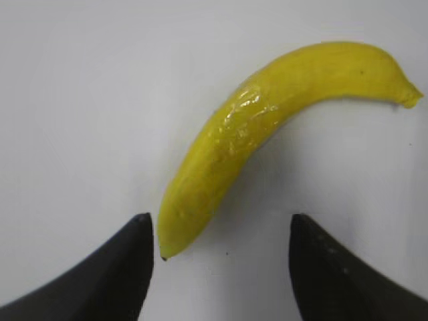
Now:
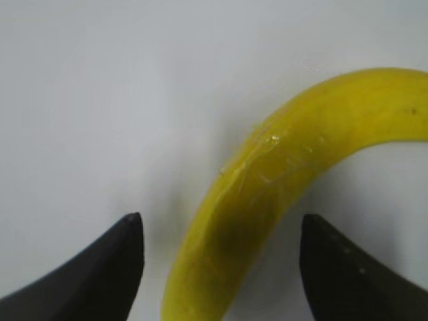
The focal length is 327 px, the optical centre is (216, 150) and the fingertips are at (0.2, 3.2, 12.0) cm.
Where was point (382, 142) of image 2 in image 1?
[337, 95]
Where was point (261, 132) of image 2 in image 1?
[243, 87]
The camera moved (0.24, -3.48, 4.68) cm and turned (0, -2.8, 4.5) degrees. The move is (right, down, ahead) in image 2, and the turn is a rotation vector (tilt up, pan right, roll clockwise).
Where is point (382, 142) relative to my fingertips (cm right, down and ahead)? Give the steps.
In image 1: (337, 95)
Lens distortion: small
Corrected for the turn = (337, 95) rotated by (0, 2.8, -4.5) degrees = (351, 84)
Shift in y = 84 - 142 = -58 px
Pixels from centre = 84 - 150 = -66 px
Depth = (focal length · move down - pixels from centre · move ahead) / shift = (327 · (-3.48) - (-66) · 4.68) / (-58) = (-1137.96 - (-308.88)) / (-58) = -829.08 / (-58) = 14.3 cm
Right of the camera = (x - centre x) · depth / focal length = (382 - 216) · 14.3 / 327 = 7.3 cm
Down from the camera = (y - centre y) · depth / focal length = (142 - 150) · 14.3 / 327 = -0.3 cm
From the fingertips = (right, down, depth) - fingertips = (7.3, -0.3, 14.3) - (0.2, 3.2, 12.0) = (7.1, -3.5, 2.3) cm
Is that point where the fingertips would close? no
